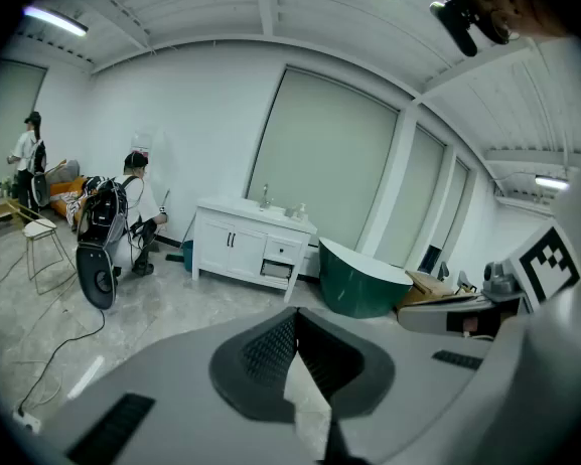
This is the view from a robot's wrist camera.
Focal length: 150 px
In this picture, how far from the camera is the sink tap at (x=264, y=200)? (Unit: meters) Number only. 1.57
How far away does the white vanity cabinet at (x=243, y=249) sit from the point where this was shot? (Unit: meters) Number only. 1.27
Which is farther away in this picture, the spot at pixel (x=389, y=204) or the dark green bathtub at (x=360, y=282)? spot at pixel (x=389, y=204)
